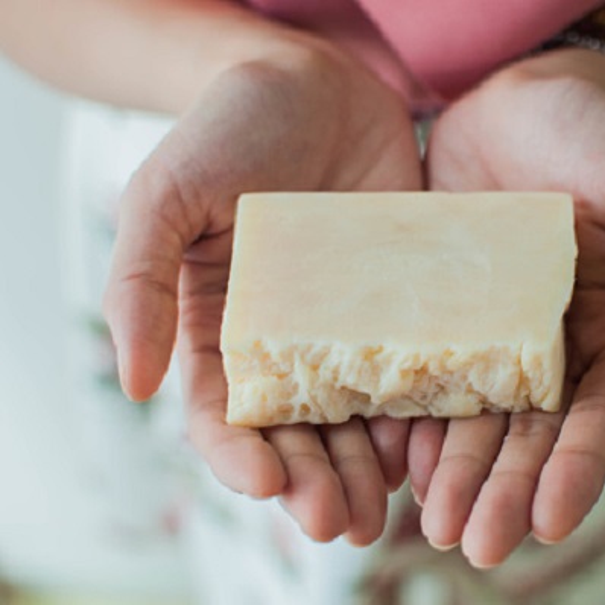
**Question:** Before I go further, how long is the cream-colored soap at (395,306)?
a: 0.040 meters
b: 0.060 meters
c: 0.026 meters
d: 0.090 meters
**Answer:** d

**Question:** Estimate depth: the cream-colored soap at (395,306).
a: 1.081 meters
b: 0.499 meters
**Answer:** b

